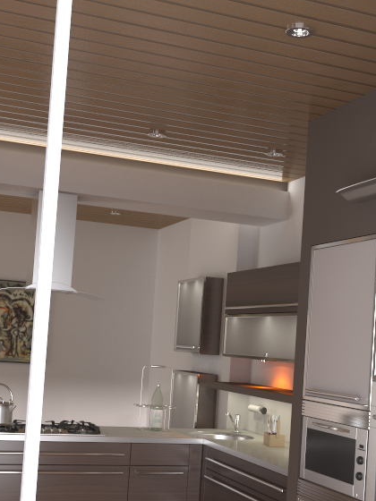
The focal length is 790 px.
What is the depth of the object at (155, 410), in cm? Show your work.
Opposite edges: (157, 385), (156, 430)
Actual size ≈ 31.6 cm
Size in the image = √((157 − 156)² + (430 − 385)²) = 45 px
Depth = focal length × actual size ÷ size in the image = 790 × 31.6 ÷ 45 = 554.8 cm
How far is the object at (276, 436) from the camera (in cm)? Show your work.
Opposite edges: (278, 417), (278, 447)
Actual size ≈ 19.1 cm
Size in the image = 447 − 417 = 30 px
Depth = focal length × actual size ÷ size in the image = 790 × 19.1 ÷ 30 = 503.0 cm
